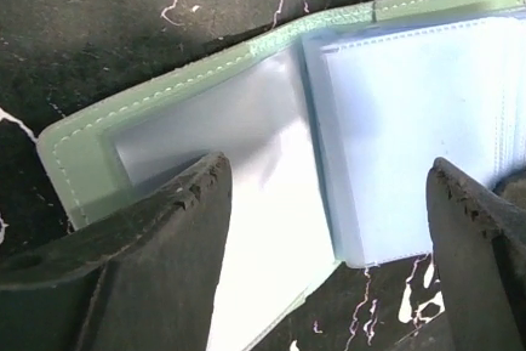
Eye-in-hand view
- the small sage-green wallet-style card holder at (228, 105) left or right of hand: left
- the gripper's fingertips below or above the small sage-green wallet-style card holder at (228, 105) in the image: below
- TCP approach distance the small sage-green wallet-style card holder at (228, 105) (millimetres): 12
